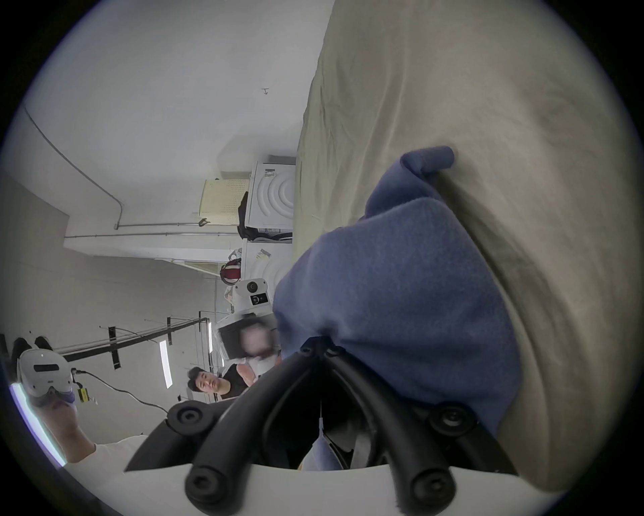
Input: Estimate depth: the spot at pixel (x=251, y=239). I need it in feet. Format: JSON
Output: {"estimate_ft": 4.1}
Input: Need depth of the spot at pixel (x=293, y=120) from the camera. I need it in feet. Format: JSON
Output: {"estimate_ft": 3.5}
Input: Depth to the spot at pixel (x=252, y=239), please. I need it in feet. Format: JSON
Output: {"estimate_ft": 4.1}
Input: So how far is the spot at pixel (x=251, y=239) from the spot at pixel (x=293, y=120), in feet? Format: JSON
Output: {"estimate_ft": 2.9}
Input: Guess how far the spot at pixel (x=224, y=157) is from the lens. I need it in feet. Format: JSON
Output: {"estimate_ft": 4.5}
